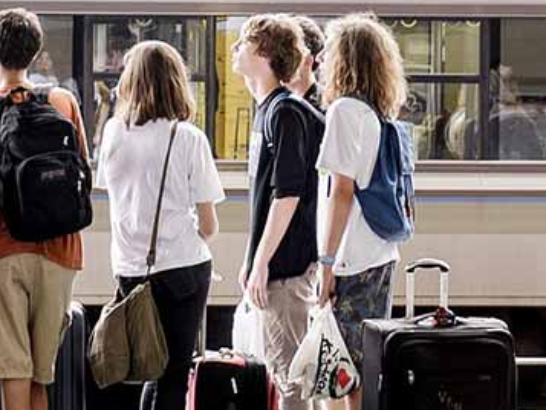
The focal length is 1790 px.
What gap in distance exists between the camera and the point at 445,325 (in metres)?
6.23

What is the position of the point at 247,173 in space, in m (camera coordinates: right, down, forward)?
(-0.14, -0.17, 9.76)

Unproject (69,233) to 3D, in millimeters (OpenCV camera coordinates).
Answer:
(-682, 96, 5987)

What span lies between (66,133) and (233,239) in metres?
3.85

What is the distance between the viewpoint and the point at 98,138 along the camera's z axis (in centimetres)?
965

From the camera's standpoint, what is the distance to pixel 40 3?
9.58 meters

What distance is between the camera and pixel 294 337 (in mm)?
6696

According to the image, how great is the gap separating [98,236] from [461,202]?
1.99 meters

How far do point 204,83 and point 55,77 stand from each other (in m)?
0.81

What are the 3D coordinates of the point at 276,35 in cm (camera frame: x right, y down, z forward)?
(1, -62, 657)

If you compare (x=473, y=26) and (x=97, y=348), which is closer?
(x=97, y=348)

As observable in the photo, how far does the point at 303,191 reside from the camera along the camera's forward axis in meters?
6.53

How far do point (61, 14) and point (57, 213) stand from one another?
3.86 meters

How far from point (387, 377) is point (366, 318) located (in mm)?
426

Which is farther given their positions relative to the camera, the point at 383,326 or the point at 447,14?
the point at 447,14

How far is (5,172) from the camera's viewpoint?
5900 millimetres

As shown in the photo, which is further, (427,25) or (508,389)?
(427,25)

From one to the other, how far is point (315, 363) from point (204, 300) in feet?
1.51

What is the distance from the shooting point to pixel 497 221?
32.5 feet

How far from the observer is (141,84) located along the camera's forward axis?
20.4 feet

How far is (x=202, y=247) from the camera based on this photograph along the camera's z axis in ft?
20.6
